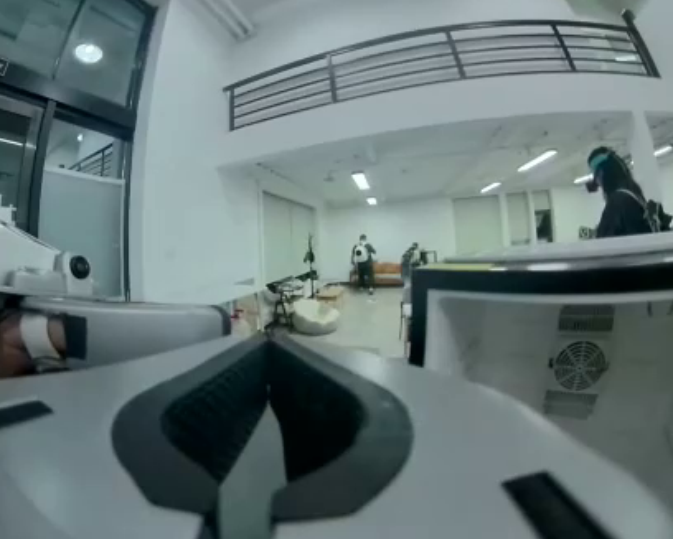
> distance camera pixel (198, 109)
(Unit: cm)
240.0 cm
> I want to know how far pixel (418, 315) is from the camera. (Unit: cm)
30.6 cm
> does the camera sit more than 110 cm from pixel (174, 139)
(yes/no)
yes
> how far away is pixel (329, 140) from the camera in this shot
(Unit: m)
2.557 m
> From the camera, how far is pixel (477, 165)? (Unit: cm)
439.2 cm
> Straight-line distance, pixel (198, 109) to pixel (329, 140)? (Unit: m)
1.797 m
